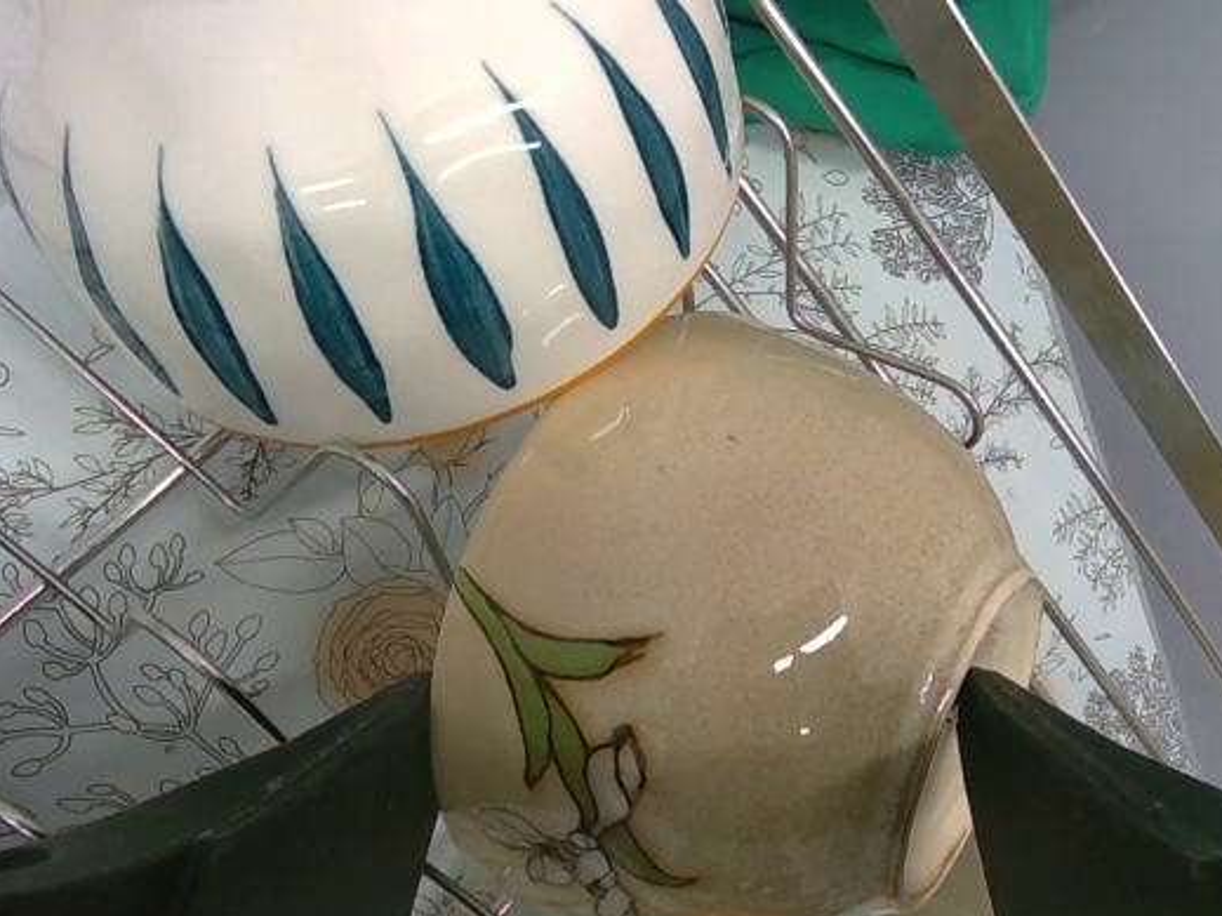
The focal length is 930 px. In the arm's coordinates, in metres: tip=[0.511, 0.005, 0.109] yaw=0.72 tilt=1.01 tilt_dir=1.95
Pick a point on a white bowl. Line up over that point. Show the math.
White bowl: pixel (359, 222)
Spot straight below the gripper: (703, 694)
Offset right in the image ≈ -0.056 m
Offset up in the image ≈ 0.060 m
Image right, in the arm's axes = (cos(yaw), sin(yaw)) = (cos(0.72), sin(0.72)) = (0.752, 0.659)
Image up, in the arm's axes = (-sin(yaw), cos(yaw)) = (-0.659, 0.752)
Move = offset right * image right + offset up * image up = -0.056 * (0.752, 0.659) + 0.060 * (-0.659, 0.752) = (-0.082, 0.008) m
New position = tip + move = (0.511, 0.005) + (-0.082, 0.008) = (0.429, 0.013) m
Distance to move = sqrt((-0.082)^2 + 0.008^2) = 0.082 m
Lined up to begin with (within 0.02 m)? 0.082 >= 0.02, so no
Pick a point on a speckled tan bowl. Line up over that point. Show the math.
Speckled tan bowl: pixel (740, 571)
Spot straight below the gripper: (703, 694)
Offset right in the image ≈ -0.010 m, ignoring height (the point only appears right of the landing spot because of the viewpoint)
Offset up in the image ≈ 0.018 m
Image right, in the arm's axes = (cos(yaw), sin(yaw)) = (cos(0.72), sin(0.72)) = (0.752, 0.659)
Image up, in the arm's axes = (-sin(yaw), cos(yaw)) = (-0.659, 0.752)
Move = offset right * image right + offset up * image up = -0.010 * (0.752, 0.659) + 0.018 * (-0.659, 0.752) = (-0.019, 0.007) m
New position = tip + move = (0.511, 0.005) + (-0.019, 0.007) = (0.492, 0.012) m
Distance to move = sqrt((-0.019)^2 + 0.007^2) = 0.02025 m
Lined up to begin with (within 0.02 m)? 0.02025 >= 0.02, so no
